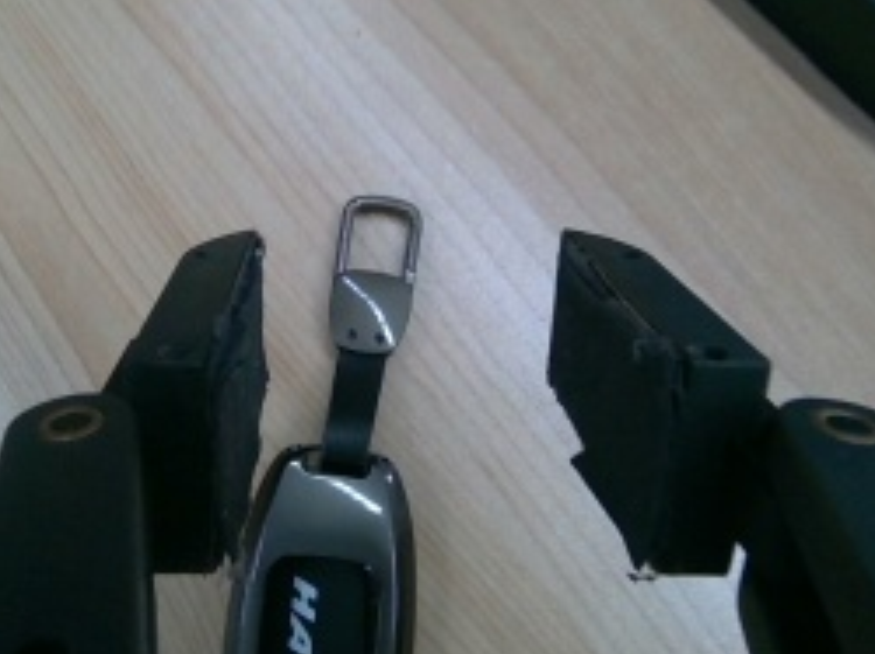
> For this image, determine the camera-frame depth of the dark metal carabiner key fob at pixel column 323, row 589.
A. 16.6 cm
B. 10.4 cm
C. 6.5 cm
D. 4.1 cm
A
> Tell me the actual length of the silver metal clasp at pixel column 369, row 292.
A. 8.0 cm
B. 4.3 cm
B
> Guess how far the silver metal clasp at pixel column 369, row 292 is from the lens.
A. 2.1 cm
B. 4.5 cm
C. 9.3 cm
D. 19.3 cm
D
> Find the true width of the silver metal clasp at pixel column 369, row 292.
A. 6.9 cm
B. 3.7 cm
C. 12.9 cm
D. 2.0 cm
D
